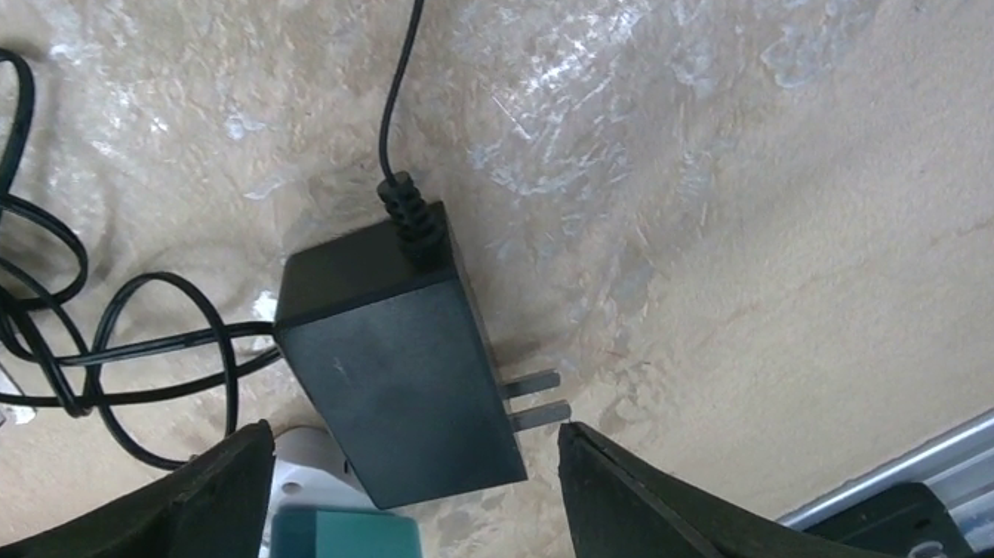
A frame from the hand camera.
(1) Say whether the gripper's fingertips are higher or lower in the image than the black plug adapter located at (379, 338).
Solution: Lower.
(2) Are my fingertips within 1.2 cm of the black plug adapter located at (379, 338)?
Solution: No.
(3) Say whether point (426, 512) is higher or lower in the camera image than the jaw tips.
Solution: Lower.
